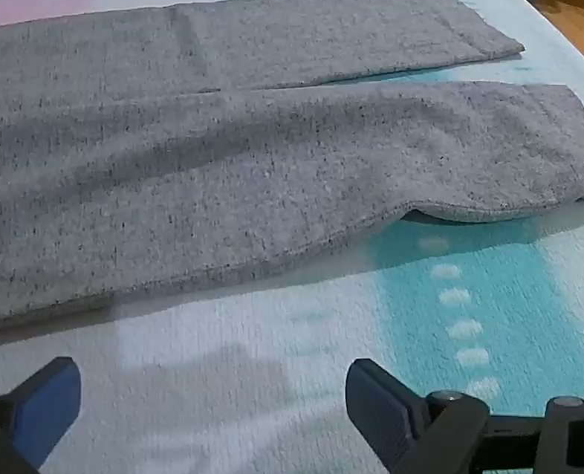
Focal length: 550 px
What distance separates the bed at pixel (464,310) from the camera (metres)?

The camera is 0.288m from the bed at pixel (464,310).

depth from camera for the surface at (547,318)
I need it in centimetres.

It's 28.6cm away.

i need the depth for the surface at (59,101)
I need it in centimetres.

39.1cm, roughly.

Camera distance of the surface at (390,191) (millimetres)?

Maybe 320mm.

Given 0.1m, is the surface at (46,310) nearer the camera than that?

nope

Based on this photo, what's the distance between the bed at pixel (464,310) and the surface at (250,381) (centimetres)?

It's about 12.1cm.

